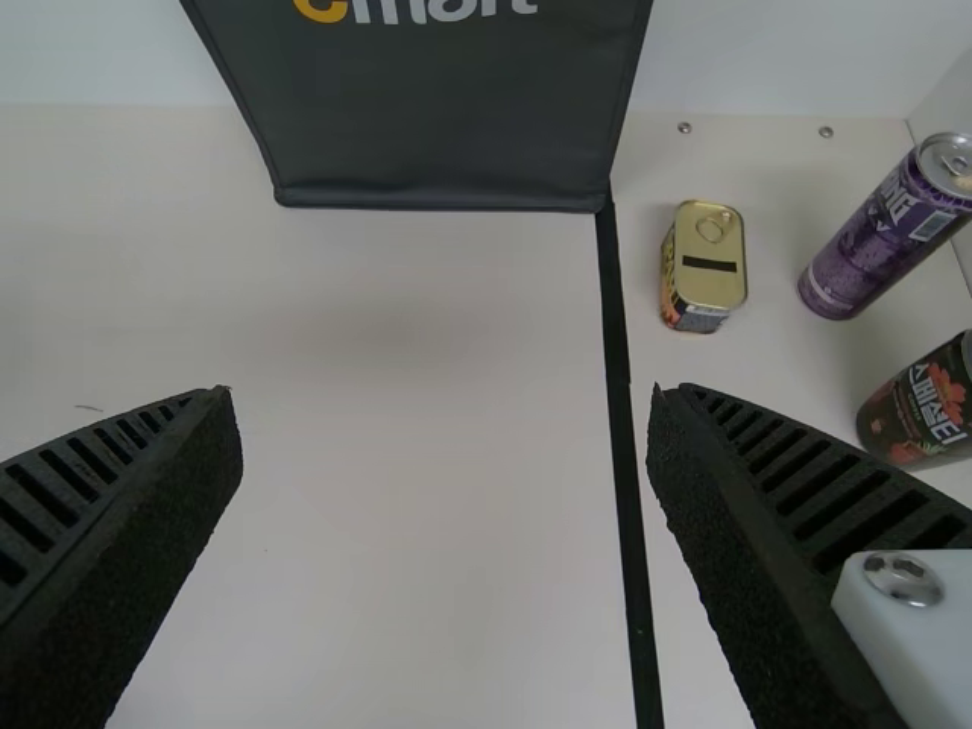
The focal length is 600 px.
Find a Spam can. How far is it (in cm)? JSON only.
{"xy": [703, 249], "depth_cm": 47.0}
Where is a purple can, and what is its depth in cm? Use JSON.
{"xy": [919, 205], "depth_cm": 37.9}
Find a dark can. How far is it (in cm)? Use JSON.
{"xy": [913, 421], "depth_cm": 39.2}
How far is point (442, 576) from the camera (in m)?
0.41
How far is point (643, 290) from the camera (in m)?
0.51
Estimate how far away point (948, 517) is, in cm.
7.3
